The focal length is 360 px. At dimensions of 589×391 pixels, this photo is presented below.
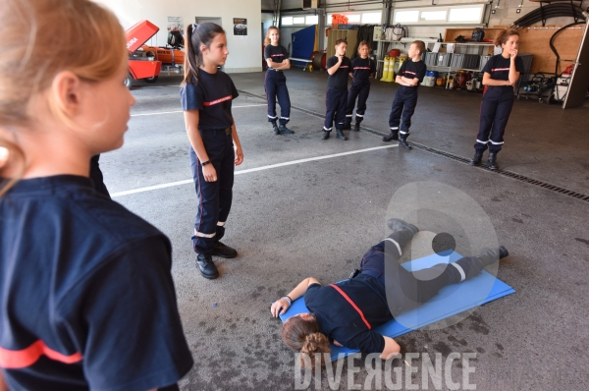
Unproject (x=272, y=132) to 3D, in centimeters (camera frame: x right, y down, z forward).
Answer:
(-40, -116, 655)

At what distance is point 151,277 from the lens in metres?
0.58

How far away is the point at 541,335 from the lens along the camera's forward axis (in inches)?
85.0

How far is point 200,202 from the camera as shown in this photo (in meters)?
2.52

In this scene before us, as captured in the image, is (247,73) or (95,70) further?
(247,73)

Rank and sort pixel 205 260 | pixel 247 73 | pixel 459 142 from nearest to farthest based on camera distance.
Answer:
1. pixel 205 260
2. pixel 459 142
3. pixel 247 73

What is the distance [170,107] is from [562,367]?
27.3 feet

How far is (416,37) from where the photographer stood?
46.5ft

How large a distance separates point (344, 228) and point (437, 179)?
188 centimetres

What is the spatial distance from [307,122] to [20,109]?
6958 mm

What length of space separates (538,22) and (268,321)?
1303 cm

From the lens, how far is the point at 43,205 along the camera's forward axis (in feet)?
1.79

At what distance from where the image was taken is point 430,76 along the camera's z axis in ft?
43.8

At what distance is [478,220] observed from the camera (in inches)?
138

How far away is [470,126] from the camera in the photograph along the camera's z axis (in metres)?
7.30

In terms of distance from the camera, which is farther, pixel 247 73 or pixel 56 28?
pixel 247 73

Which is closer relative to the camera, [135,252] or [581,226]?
[135,252]

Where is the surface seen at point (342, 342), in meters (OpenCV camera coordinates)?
(0.26, 0.79, 1.93)

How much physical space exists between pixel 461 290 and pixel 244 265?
5.20 ft

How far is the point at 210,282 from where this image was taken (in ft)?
8.52

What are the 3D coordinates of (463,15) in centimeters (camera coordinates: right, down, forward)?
(597, -635, 1262)

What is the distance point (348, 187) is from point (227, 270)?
2.00 m

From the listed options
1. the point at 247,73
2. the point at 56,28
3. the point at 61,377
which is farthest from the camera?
the point at 247,73
